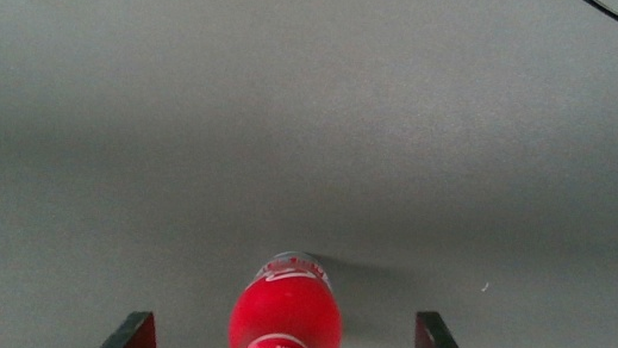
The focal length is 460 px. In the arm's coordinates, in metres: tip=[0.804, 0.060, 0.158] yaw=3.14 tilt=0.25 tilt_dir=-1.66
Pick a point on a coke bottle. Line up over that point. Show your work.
Coke bottle: pixel (286, 317)
Where the gripper would land: (284, 301)
Gap right in the picture ≈ 0.001 m
Gap up in the picture ≈ -0.005 m
Picture right, in the arm's axes = (cos(yaw), sin(yaw)) = (cos(3.14), sin(3.14)) = (-1.000, 0.002)
Picture up, in the arm's axes = (-sin(yaw), cos(yaw)) = (-0.002, -1.000)
Move = gap right · picture right + gap up · picture up = 0.001 · (-1.000, 0.002) + (-0.005) · (-0.002, -1.000) = (-0.001, 0.005) m
New position = tip + move = (0.804, 0.060) + (-0.001, 0.005) = (0.803, 0.065) m
Distance to move = √((-0.001)² + 0.005²) = 0.005 m
Lined up to begin with (within 0.02 m)? 0.005 < 0.02, so yes
